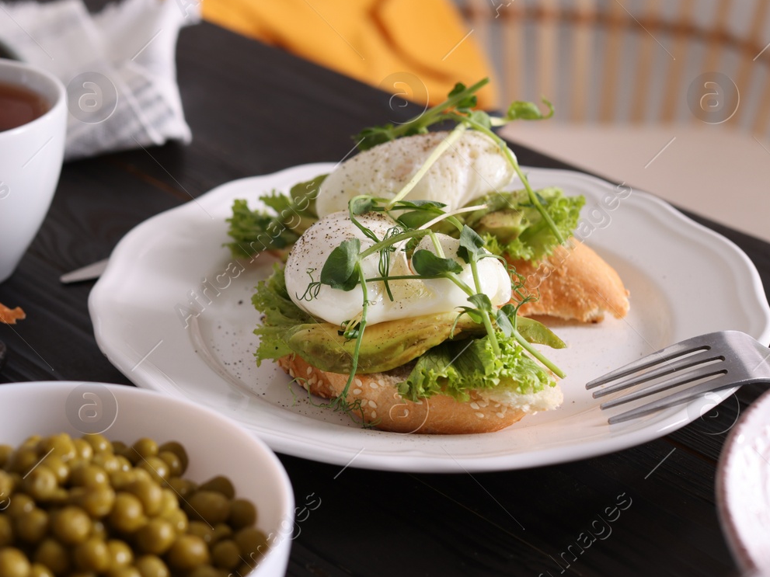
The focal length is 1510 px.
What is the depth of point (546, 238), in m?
0.623
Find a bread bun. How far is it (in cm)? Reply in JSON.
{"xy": [419, 412], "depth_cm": 54.6}
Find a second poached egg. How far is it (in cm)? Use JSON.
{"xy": [371, 265], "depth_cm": 55.7}
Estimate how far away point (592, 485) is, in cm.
52.8
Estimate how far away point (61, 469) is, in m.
0.445
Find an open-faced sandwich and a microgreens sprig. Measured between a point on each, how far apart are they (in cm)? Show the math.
Open-faced sandwich: pixel (426, 276), depth: about 54.2 cm
Microgreens sprig: pixel (420, 267), depth: about 54.2 cm
Gap in the image plane: about 0.4 cm
Depth gap = 54.2 - 54.2 = 0.0 cm
Total distance = sqrt(gap in the image plane^2 + depth gap^2) = sqrt(0.4^2 + 0.0^2) = 0.4 cm
